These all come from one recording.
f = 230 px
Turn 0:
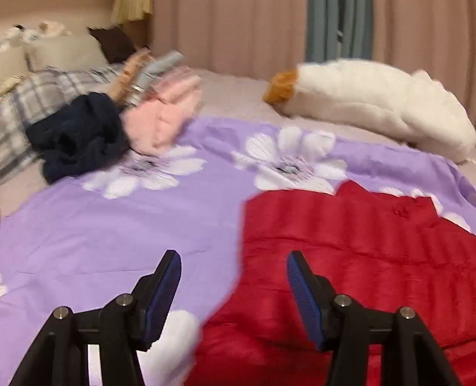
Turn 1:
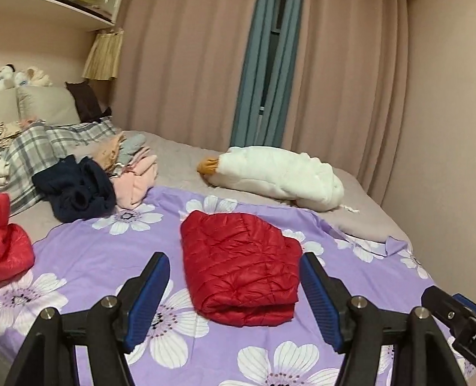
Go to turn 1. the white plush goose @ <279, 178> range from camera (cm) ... 84.2
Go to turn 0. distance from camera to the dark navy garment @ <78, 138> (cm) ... 37.7
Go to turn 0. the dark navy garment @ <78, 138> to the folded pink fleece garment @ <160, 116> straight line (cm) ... 19.5
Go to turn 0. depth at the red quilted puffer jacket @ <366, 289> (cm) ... 14.3
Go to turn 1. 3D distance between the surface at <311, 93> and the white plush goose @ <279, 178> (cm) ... 83.7
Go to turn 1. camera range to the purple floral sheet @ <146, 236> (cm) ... 63.7
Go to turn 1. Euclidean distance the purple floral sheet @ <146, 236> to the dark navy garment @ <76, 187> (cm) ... 29.7
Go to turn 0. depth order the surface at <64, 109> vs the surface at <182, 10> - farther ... surface at <182, 10>
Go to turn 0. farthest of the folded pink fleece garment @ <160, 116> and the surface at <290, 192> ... folded pink fleece garment @ <160, 116>
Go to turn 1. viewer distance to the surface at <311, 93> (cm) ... 133.5
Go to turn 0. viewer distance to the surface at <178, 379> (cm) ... 12.8
